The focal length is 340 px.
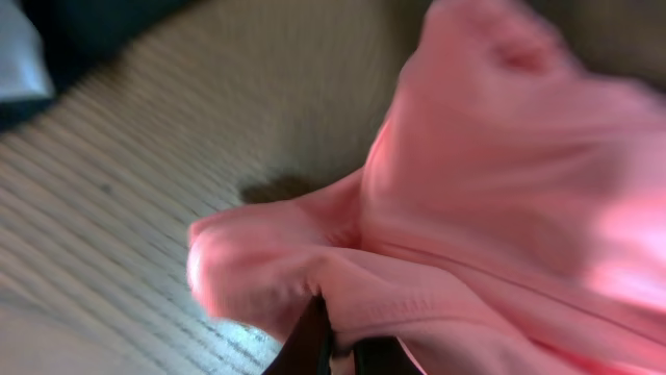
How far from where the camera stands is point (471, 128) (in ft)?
0.335

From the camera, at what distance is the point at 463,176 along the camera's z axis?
0.334ft

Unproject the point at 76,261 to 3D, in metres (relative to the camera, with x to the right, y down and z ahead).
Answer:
(-0.094, 0.027, 0.121)

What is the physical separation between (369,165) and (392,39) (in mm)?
44

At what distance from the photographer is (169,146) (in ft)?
0.391

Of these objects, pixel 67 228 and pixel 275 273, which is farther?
pixel 67 228

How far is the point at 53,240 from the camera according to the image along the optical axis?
122mm

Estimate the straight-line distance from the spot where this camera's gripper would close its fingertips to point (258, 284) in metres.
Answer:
0.023

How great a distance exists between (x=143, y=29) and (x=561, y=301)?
15.9 cm

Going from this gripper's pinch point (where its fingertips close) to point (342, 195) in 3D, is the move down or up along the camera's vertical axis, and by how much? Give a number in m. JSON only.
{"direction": "up", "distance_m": 0.031}

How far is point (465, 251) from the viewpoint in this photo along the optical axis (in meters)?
0.102

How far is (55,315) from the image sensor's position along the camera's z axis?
12.2cm

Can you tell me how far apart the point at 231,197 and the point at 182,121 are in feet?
0.105

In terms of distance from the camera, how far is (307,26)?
11.6 centimetres

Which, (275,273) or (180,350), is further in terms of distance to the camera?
(180,350)

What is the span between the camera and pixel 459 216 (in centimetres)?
10.2

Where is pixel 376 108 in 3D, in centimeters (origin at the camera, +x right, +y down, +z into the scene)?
(1.4, -2.7, 11.6)

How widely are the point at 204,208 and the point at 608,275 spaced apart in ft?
0.428

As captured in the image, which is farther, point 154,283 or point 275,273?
point 154,283

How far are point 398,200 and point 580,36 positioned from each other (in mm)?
84

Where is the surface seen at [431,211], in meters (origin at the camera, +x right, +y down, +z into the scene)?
(0.029, 0.007, 0.102)

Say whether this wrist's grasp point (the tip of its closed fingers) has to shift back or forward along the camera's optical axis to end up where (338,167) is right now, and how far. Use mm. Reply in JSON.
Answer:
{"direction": "forward", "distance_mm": 22}

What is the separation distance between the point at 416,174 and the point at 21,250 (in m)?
0.143

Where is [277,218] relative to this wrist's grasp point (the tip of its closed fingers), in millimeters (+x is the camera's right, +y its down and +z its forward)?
(-18, -24, 12)

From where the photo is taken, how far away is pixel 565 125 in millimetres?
102
